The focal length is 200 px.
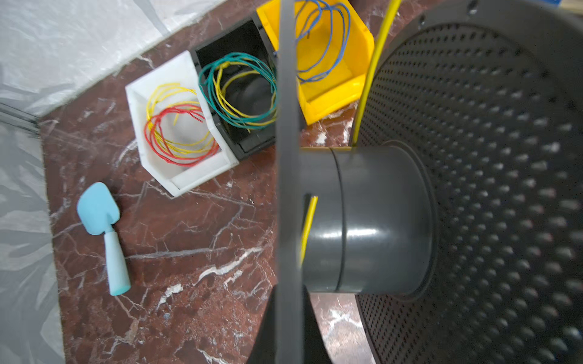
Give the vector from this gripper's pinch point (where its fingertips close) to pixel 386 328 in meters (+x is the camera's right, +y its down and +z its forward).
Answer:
(0.058, 0.031, 0.027)

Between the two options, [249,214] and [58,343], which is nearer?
[249,214]

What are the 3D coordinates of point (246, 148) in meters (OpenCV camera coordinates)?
(-0.069, -0.047, 0.316)

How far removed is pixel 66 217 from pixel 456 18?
0.617 meters

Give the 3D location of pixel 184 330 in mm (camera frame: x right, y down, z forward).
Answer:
(-166, 219, 320)

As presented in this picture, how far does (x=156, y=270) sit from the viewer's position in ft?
1.140

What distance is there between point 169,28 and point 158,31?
0.024 metres

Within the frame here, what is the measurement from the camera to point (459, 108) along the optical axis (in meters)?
0.077

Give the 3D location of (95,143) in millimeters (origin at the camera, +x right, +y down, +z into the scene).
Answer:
(-410, -73, 429)

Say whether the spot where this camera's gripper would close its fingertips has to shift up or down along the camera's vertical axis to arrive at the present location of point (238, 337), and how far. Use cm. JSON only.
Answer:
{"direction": "down", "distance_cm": 16.6}

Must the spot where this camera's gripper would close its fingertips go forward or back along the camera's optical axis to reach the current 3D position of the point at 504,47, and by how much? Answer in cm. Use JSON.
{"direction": "back", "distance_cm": 3.1}

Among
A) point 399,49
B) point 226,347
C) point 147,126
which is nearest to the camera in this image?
point 399,49

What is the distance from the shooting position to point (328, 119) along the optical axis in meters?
0.344

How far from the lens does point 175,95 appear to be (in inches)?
13.75

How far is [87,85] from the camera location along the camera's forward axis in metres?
0.475

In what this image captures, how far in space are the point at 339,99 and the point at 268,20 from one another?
16.1 cm

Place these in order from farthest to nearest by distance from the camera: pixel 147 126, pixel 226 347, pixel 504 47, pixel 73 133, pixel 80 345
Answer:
1. pixel 73 133
2. pixel 80 345
3. pixel 147 126
4. pixel 226 347
5. pixel 504 47

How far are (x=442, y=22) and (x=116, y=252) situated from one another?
481mm

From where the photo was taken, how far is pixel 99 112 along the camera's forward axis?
44.5 centimetres

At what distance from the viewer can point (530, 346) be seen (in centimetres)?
6.4

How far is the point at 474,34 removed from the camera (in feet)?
0.241

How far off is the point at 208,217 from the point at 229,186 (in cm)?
6.2

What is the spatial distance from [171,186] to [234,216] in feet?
0.351

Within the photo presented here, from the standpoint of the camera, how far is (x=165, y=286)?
339mm

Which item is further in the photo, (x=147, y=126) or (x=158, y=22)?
(x=158, y=22)

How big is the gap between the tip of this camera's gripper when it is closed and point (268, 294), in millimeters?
242

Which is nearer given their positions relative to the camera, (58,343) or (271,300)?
(271,300)
